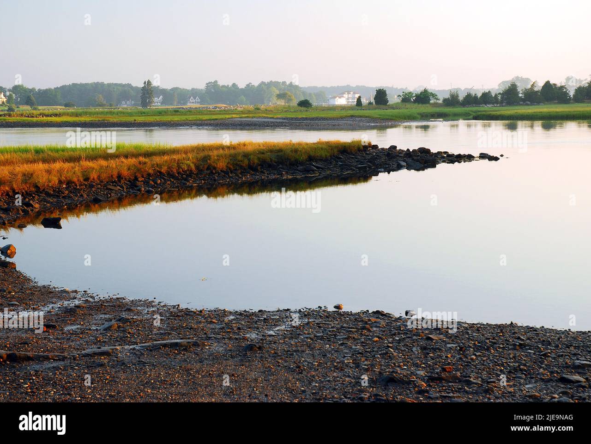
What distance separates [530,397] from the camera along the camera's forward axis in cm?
844

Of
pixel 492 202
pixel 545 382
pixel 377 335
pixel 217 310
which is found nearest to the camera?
pixel 545 382

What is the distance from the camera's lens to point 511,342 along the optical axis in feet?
35.9

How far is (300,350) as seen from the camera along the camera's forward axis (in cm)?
1060

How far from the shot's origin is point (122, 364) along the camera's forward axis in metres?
9.81

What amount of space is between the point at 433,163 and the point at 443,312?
3871cm

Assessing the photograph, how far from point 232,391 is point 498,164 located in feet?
151

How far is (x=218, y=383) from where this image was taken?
902 centimetres

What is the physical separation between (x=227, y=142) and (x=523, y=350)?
42544 mm

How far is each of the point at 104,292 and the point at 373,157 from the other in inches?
1495

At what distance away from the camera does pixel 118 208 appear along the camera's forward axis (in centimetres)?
3018

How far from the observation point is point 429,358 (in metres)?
10.1

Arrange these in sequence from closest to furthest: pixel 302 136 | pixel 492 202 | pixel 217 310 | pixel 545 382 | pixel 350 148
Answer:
1. pixel 545 382
2. pixel 217 310
3. pixel 492 202
4. pixel 350 148
5. pixel 302 136

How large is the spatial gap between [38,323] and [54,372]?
311 cm

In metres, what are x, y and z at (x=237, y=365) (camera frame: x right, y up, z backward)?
(-0.96, -2.36, -9.81)

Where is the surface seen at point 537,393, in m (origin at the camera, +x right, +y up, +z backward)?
(3.53, -2.49, -8.67)

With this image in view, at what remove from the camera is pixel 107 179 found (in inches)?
1354

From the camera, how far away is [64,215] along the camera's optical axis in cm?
2777

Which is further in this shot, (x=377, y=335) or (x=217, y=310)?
(x=217, y=310)

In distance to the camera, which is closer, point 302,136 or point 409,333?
point 409,333

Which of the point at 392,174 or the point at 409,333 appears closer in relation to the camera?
the point at 409,333

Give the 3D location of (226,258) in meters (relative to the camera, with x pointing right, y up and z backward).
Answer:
(-2.30, -1.20, -19.67)
